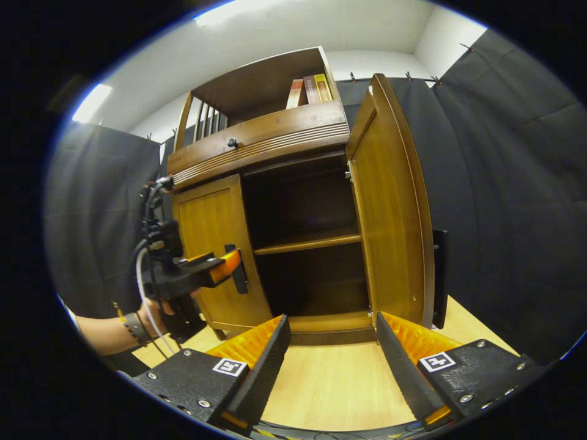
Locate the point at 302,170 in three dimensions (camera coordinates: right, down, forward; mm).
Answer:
(23, -166, 558)

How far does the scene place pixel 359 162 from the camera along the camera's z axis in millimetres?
310

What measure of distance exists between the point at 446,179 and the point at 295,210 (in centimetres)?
75.7

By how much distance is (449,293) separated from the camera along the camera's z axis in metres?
0.713

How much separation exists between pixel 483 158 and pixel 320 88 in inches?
32.95

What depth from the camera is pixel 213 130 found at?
85.9cm

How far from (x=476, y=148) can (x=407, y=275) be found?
1007 mm

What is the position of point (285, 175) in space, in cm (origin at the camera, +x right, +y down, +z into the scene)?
(-2.9, -15.9, 60.8)

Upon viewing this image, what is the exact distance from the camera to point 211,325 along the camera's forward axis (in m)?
0.570

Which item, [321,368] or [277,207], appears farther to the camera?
[277,207]

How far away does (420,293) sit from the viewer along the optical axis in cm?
12.1

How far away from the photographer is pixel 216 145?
19.58 inches

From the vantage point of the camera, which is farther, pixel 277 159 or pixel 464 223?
pixel 464 223

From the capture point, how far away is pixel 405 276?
0.160 metres

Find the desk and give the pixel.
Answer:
(329,385)

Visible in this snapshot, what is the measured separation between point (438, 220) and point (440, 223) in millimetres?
19

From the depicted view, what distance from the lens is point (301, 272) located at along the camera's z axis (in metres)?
0.846
